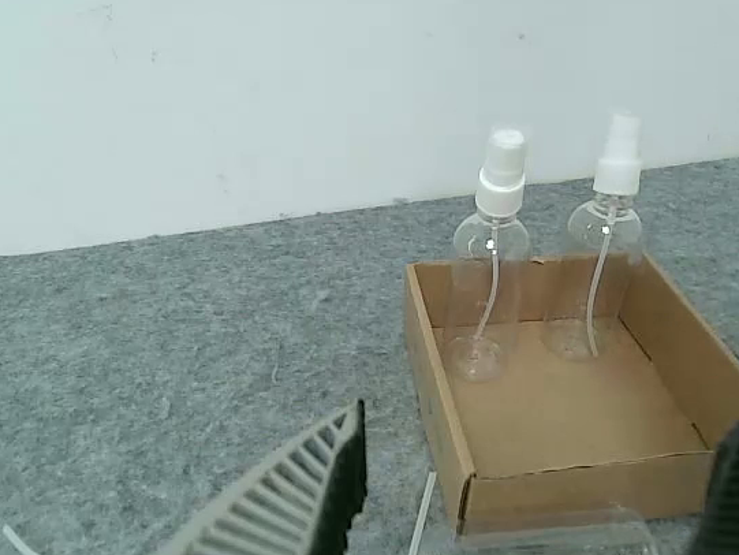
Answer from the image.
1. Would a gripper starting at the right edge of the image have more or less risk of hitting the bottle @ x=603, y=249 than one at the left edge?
more
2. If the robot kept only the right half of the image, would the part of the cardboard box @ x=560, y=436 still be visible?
yes
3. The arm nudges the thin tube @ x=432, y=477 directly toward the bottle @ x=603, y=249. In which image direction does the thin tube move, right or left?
right
